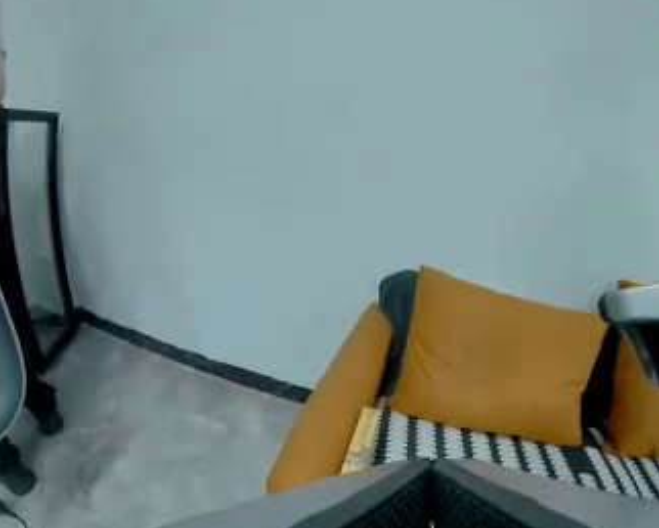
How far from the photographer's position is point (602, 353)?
1.987 ft

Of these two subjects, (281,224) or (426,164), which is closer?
(426,164)

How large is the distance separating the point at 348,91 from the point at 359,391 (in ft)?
2.497

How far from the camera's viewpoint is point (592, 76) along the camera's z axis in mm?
586

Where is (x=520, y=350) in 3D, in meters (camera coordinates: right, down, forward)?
(0.434, 0.196, 0.596)

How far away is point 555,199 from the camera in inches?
27.52

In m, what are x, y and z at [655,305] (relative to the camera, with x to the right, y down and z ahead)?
(0.218, 0.021, 0.133)

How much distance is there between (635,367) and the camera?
51.6 centimetres

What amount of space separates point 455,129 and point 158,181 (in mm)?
967

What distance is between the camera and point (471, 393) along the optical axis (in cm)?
59.8

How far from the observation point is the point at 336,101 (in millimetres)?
838

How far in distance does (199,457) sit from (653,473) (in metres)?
1.346

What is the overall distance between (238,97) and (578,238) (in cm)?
108.1

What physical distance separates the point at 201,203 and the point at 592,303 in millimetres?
1293

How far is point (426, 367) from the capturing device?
0.656 meters

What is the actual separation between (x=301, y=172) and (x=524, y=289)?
0.740 meters

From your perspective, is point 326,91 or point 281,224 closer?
point 326,91

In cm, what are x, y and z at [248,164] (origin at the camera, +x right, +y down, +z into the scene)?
(-24.8, -29.7, 96.1)

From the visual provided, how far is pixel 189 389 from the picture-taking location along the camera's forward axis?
45.52 inches

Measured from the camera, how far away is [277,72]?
2.859 ft

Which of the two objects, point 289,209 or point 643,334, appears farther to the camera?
point 289,209
